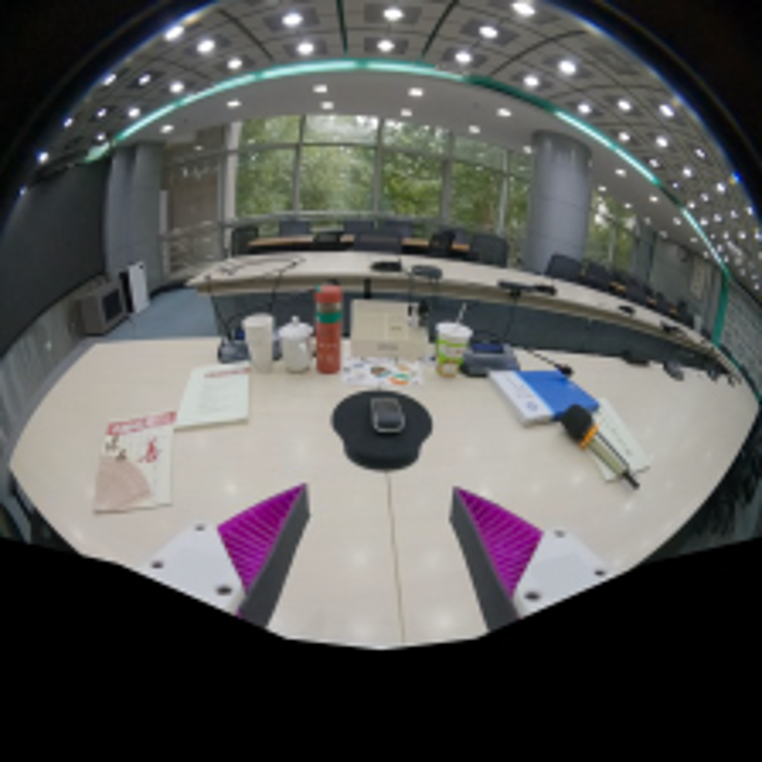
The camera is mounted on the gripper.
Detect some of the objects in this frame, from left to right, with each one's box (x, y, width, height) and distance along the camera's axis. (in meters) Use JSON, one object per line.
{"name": "white paper booklet", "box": [177, 361, 75, 68], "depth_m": 0.628}
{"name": "black microphone", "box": [208, 276, 40, 88], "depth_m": 0.793}
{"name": "white tall cup", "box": [242, 313, 30, 61], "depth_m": 0.675}
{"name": "white lidded mug", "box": [279, 316, 34, 58], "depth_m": 0.702}
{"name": "red thermos bottle", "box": [316, 286, 28, 88], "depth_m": 0.664}
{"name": "white paper booklet", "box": [344, 357, 78, 31], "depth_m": 0.789}
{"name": "beige box", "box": [350, 299, 79, 62], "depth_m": 0.873}
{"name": "small silver black device", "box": [371, 398, 34, 34], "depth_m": 0.606}
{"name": "green white drink cup", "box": [435, 323, 38, 55], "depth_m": 0.715}
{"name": "black microphone", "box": [561, 405, 79, 81], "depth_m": 0.573}
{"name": "white paper booklet", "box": [589, 398, 64, 82], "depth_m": 0.644}

